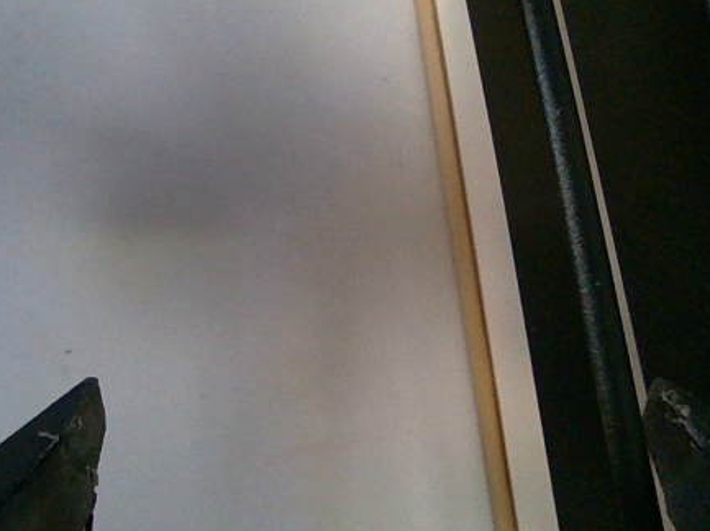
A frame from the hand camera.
Question: What's the distance from my viewpoint to pixel (x=97, y=197)?
Options: 22.2 centimetres | 10.7 centimetres
Answer: 22.2 centimetres

Question: What's the distance from my viewpoint to pixel (x=664, y=495)?
Options: 1.0 centimetres | 2.1 centimetres | 9.8 centimetres | 4.5 centimetres
Answer: 9.8 centimetres

Question: What's the distance from my viewpoint to pixel (x=225, y=253)?
Options: 89.6 centimetres | 173.7 centimetres | 46.2 centimetres | 23.8 centimetres
Answer: 23.8 centimetres

Question: What's the distance from my viewpoint to pixel (x=682, y=49)?
Options: 22.9 centimetres | 10.3 centimetres | 15.4 centimetres
Answer: 10.3 centimetres

Question: What's the distance from my viewpoint to pixel (x=243, y=403)?
Options: 5.3 centimetres | 8.6 centimetres | 14.0 centimetres | 22.8 centimetres
Answer: 22.8 centimetres

Question: What's the distance from my viewpoint to pixel (x=154, y=467)?
Options: 21.1 centimetres | 4.6 centimetres | 2.1 centimetres | 9.8 centimetres
Answer: 21.1 centimetres

Question: How far does the camera sit from pixel (x=587, y=471)?
Options: 7.1 centimetres | 10.6 centimetres
Answer: 10.6 centimetres

